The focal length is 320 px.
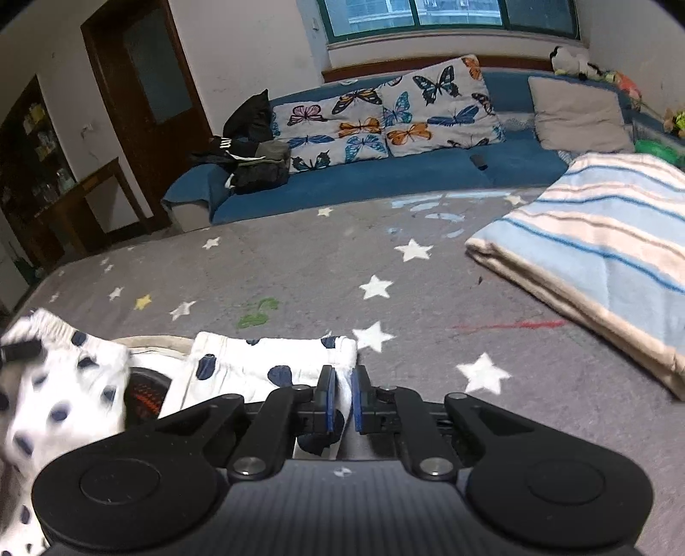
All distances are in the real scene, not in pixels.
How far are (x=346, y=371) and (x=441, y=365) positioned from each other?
0.057m

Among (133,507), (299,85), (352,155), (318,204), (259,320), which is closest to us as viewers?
(133,507)

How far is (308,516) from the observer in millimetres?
44

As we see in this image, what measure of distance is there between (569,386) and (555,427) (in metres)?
0.027

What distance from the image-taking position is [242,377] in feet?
0.552

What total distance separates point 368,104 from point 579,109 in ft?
3.839

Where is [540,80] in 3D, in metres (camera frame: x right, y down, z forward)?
(1.066, -1.162, 1.142)

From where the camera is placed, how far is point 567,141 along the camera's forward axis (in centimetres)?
117.8

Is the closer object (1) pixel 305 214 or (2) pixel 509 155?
(1) pixel 305 214

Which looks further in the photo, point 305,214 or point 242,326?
point 305,214

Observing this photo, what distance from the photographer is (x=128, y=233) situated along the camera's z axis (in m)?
2.506

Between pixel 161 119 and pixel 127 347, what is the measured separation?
8.689 feet

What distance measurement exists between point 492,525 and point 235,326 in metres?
0.229

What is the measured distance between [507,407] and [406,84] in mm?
1656

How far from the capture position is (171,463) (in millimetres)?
52

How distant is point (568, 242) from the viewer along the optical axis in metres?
0.177

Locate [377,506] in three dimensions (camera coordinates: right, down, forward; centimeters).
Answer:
(0.6, 3.6, 4.6)

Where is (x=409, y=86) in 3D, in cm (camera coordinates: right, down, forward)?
(34.4, -106.8, 132.0)

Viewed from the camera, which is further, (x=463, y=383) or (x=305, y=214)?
(x=305, y=214)

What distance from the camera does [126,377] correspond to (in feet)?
0.721

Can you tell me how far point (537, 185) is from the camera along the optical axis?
0.964 metres

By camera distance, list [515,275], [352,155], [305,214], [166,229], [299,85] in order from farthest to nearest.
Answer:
[166,229] > [299,85] > [352,155] > [305,214] > [515,275]

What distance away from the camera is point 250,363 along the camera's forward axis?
6.82 inches
